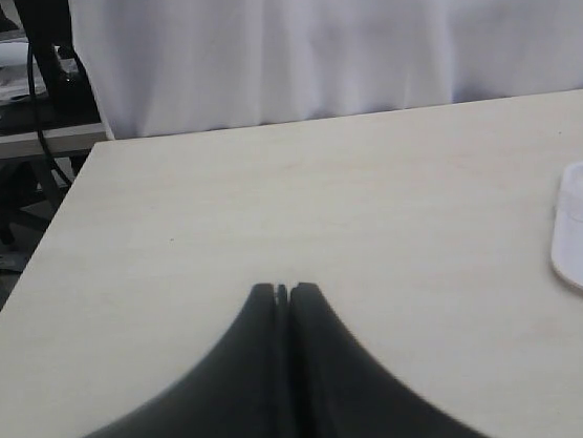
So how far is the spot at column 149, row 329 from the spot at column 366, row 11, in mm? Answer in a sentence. From the spot at column 149, row 329 to the spot at column 366, row 11 it is 436 millimetres.
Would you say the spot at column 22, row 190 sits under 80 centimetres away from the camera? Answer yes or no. No.
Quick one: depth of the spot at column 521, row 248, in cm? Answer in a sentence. The spot at column 521, row 248 has a depth from the camera of 42.2 centimetres.
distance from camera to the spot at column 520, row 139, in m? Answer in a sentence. The distance from the camera to the spot at column 520, row 139 is 0.576 metres.
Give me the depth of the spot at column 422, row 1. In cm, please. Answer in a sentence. The estimated depth of the spot at column 422, row 1 from the camera is 60.0 centimetres.
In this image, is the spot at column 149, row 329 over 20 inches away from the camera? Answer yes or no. No.
